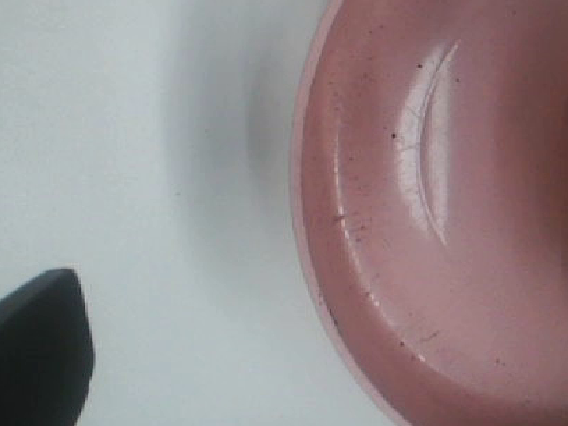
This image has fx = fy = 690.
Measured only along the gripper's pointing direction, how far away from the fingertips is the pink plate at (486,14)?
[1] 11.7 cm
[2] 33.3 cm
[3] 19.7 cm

[1] 11.7 cm

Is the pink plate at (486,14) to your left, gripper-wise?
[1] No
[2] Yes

[1] No

